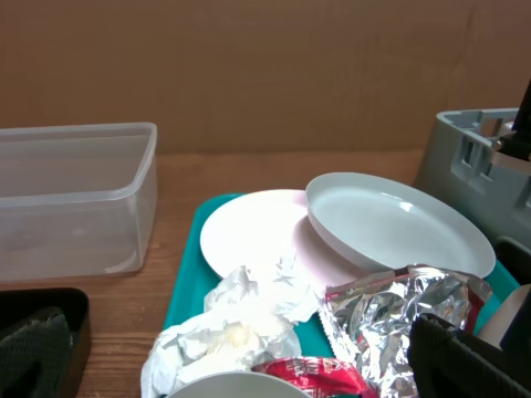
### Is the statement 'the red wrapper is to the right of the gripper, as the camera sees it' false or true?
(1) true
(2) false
(1)

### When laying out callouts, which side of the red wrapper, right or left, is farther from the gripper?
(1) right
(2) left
(1)

